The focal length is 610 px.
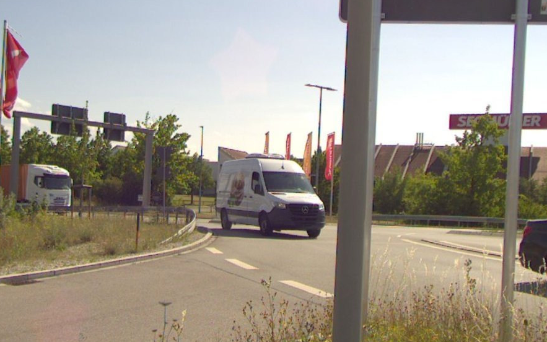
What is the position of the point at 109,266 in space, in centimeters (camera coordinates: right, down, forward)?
(-283, 158, 1018)

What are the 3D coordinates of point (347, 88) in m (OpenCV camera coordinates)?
(0.39, -0.44, 3.48)

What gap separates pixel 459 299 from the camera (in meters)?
8.27

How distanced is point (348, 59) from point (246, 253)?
9642 millimetres

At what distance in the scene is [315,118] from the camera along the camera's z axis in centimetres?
3832

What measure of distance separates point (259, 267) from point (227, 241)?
4822 millimetres

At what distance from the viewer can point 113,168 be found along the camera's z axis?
234ft

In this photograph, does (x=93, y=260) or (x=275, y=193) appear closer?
(x=93, y=260)

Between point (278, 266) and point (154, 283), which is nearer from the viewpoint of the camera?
point (154, 283)

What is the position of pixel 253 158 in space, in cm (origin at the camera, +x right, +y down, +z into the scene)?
(-77, -43, 2173)

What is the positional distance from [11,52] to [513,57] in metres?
20.0

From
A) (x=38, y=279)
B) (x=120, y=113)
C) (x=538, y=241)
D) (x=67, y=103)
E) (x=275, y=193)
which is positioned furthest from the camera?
(x=120, y=113)

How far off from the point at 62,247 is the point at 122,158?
53468 millimetres

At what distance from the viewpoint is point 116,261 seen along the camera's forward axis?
35.5ft

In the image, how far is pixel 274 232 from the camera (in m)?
19.8

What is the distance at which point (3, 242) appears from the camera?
1202 cm

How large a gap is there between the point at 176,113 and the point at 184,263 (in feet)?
190

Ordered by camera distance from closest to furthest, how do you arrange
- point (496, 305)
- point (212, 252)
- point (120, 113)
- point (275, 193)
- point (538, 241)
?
point (496, 305) < point (538, 241) < point (212, 252) < point (275, 193) < point (120, 113)

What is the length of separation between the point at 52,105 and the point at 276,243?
105ft

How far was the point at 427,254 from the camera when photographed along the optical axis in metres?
14.4

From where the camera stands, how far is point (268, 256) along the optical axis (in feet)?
41.2

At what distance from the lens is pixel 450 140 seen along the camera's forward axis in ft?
178

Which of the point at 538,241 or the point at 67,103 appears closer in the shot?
the point at 538,241
